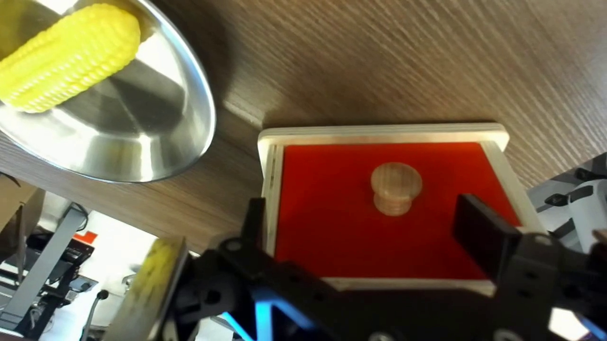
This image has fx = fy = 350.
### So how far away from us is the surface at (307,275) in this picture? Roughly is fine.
9 centimetres

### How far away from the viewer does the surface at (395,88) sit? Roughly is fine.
20 centimetres

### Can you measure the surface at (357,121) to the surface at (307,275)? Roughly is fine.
14 centimetres

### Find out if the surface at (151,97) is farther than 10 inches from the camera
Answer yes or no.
no

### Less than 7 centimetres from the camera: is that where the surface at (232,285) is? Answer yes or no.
no

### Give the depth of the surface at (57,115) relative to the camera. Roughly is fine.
22 centimetres

